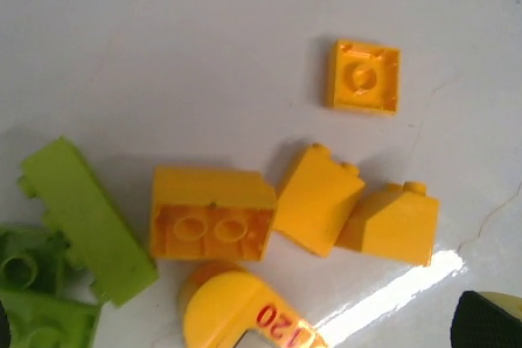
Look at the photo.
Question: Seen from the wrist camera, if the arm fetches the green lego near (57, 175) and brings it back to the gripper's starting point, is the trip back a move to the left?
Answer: no

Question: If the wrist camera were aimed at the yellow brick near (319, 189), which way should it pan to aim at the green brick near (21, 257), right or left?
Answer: left

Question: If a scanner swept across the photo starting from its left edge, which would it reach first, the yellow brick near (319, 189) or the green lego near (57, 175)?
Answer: the green lego

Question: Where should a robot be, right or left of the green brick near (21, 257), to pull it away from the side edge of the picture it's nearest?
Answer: right

